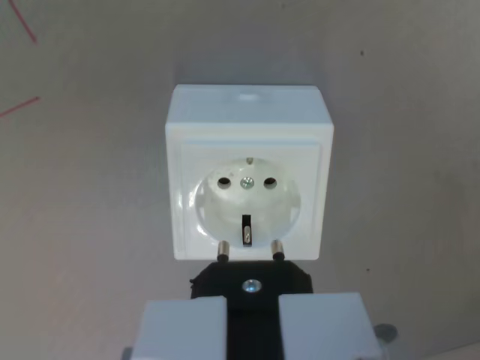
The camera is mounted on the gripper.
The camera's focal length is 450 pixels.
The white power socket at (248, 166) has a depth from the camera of 7.0 inches.
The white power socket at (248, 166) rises 2.1 inches from the table.
